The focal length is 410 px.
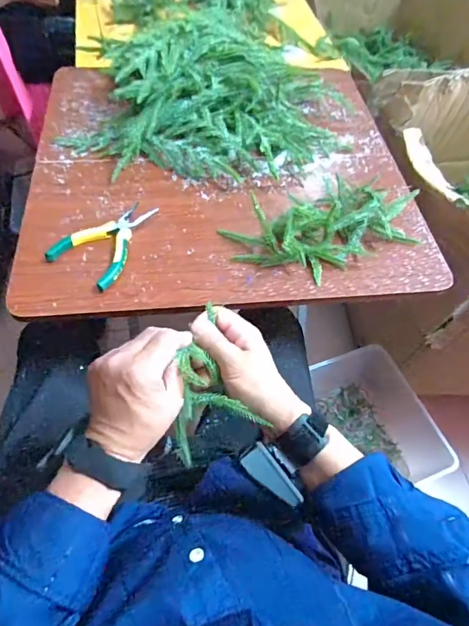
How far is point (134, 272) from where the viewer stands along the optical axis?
53.1 centimetres

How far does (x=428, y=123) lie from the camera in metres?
0.982

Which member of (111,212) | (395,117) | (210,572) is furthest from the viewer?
(395,117)

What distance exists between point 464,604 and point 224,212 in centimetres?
50.3

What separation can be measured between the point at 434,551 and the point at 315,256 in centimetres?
34.8

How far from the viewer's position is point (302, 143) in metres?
0.679

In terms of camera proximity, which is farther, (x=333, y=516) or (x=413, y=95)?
(x=413, y=95)

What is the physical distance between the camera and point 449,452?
81.6 cm

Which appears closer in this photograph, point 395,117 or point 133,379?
point 133,379

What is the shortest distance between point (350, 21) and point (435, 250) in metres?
1.173

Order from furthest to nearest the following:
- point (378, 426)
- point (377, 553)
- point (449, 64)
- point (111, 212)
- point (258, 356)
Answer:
1. point (449, 64)
2. point (378, 426)
3. point (111, 212)
4. point (258, 356)
5. point (377, 553)

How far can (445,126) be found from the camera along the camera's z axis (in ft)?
3.387

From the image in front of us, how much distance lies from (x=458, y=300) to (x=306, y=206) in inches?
15.30

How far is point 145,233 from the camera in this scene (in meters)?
0.565

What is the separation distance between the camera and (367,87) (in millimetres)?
937

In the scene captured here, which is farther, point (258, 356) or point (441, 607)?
point (258, 356)

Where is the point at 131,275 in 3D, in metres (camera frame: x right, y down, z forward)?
(-0.132, -0.048, 0.528)

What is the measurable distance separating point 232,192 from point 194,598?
1.668 ft

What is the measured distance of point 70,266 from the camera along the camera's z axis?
53.1 cm

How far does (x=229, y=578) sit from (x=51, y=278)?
39.1cm

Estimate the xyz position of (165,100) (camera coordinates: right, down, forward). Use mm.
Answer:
(-107, -327, 639)

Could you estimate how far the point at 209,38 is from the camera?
726mm

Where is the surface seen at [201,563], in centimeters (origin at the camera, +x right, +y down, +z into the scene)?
(-2.5, 19.0, 31.4)
